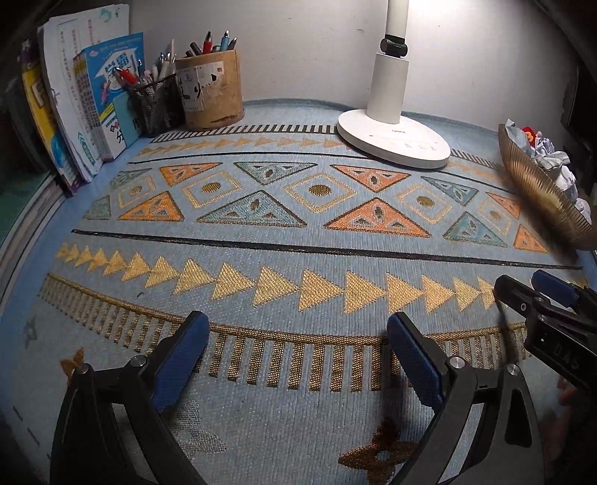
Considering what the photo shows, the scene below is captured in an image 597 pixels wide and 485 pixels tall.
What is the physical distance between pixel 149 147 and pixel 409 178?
0.362 meters

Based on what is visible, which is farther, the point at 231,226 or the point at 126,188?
the point at 126,188

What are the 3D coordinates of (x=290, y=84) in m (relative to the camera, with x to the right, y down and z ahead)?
(-0.009, -0.271, 0.306)

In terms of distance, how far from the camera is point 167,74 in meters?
0.248

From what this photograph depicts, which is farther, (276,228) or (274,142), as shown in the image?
(274,142)

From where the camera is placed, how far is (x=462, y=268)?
0.141m

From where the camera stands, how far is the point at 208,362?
10.6 cm

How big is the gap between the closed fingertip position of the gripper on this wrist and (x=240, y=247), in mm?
58

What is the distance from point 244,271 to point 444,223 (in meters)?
0.169

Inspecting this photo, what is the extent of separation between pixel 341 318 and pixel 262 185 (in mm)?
134

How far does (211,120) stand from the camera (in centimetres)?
27.7

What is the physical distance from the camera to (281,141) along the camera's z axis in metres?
0.252

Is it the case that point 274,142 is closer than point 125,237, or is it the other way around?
point 125,237

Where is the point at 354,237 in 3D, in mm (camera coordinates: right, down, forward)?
(42, -8, 159)

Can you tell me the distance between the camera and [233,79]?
25.0 cm

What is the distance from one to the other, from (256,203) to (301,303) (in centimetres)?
9.4

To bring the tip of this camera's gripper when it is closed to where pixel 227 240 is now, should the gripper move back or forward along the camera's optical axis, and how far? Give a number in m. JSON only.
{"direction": "forward", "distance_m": 0.028}

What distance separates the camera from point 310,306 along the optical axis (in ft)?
0.419

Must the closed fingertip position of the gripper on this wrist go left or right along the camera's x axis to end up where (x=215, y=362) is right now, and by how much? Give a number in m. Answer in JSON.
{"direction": "left", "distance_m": 0.043}

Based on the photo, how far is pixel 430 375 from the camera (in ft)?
0.209

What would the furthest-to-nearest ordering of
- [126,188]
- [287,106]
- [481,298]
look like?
[287,106] > [126,188] > [481,298]

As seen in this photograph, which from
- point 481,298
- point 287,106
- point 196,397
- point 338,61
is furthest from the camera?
point 287,106

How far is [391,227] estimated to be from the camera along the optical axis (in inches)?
6.55

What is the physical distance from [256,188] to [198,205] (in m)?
0.054

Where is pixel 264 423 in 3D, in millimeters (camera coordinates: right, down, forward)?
(-15, 85, 87)

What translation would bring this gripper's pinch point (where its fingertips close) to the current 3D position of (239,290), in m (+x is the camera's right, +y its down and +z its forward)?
(-0.034, -0.010, 0.003)

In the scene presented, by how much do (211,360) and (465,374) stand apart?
0.389ft
